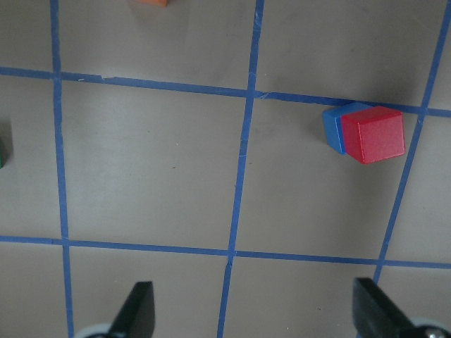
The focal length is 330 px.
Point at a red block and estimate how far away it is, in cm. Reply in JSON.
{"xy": [373, 130], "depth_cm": 34.9}
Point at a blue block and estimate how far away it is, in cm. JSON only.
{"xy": [332, 115], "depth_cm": 40.5}
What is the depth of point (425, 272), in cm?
52.4
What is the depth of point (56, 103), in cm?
41.9
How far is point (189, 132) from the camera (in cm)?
43.8
